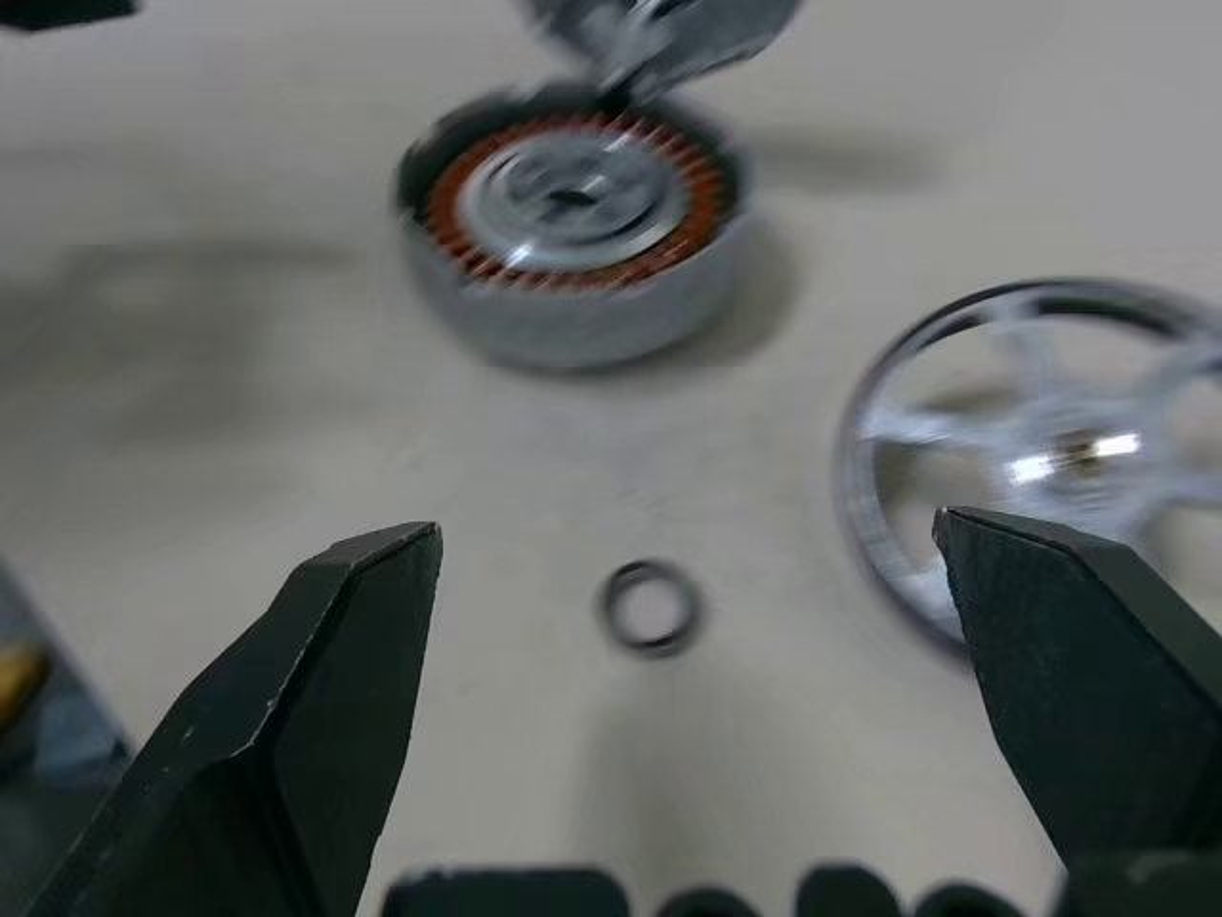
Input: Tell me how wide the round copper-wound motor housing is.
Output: About 3.3 inches
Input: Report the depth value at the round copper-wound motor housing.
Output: About 6.7 inches
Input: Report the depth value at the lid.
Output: About 7.4 inches
